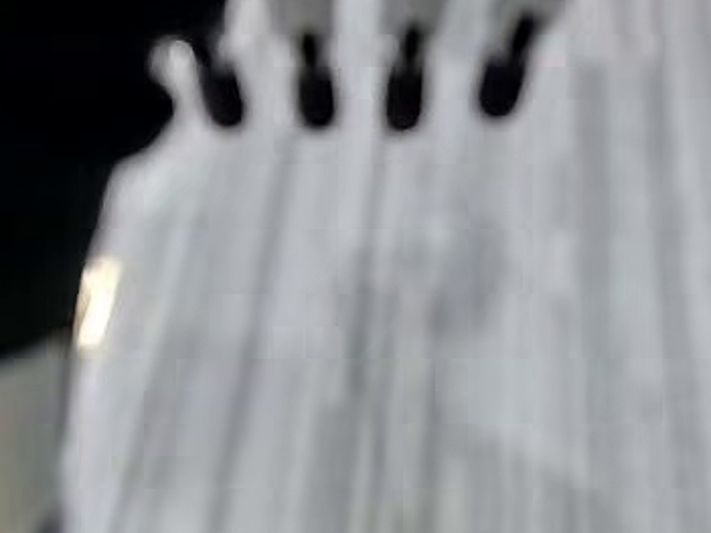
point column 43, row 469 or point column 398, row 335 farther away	Point column 398, row 335.
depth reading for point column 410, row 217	17.2 inches.
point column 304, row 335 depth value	16.2 inches.
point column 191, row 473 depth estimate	15.2 inches.
